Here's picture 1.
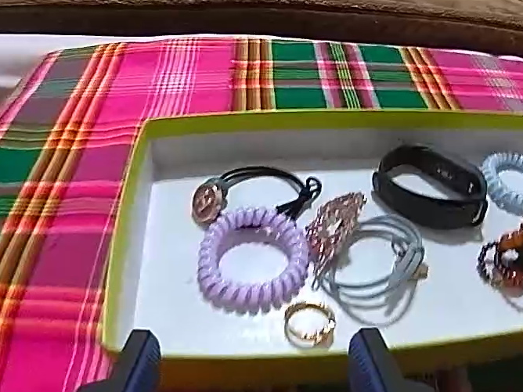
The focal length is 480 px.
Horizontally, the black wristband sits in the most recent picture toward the right.
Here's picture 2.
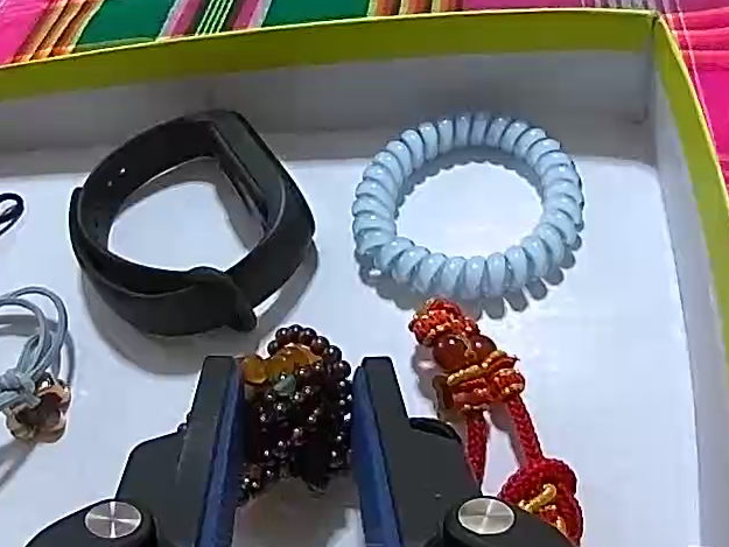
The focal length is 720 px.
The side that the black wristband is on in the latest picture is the left.
